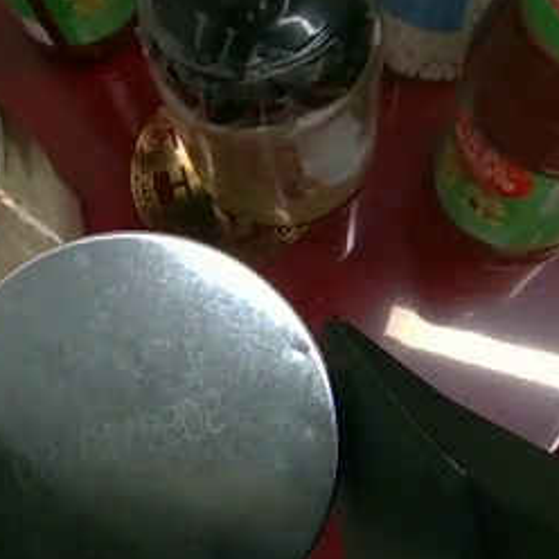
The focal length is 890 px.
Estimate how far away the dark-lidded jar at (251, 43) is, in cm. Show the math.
Physical size ≈ 6.2 cm
Opposite edges: (139, 38), (383, 50)
Apparent size = √((383 - 139)² + (50 - 38)²) = 244 px
Depth = focal length · physical size / apparent size = 890 · 6.2 / 244 = 22.6 cm
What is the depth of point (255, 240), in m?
0.308
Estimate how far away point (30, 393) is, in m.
0.117
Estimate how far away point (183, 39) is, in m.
0.211
